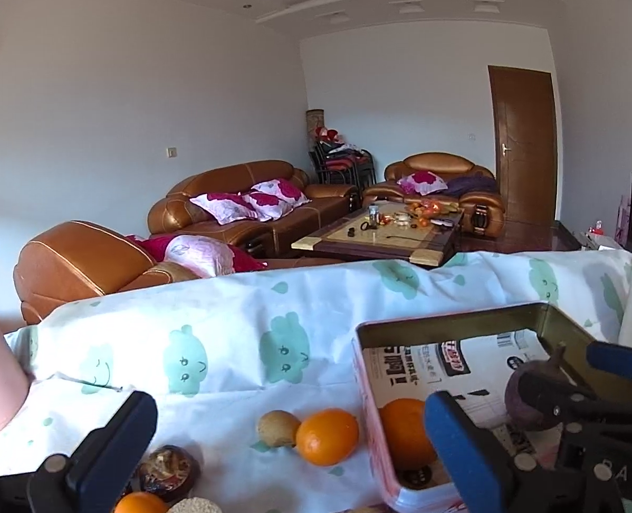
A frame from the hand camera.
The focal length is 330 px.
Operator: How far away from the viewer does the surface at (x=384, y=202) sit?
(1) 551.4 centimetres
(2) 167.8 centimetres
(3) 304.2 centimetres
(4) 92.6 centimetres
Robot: 3
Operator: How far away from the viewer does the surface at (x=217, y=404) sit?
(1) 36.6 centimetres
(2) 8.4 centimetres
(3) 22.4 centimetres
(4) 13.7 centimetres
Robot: 3
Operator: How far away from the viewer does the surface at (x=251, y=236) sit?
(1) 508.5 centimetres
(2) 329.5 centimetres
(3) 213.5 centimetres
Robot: 3
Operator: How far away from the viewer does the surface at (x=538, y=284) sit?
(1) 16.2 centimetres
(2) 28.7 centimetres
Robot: 2
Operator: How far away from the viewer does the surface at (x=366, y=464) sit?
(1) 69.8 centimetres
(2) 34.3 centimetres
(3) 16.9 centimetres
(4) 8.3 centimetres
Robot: 3
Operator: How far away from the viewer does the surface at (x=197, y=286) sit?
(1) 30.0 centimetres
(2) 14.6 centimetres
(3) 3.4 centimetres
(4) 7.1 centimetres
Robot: 1
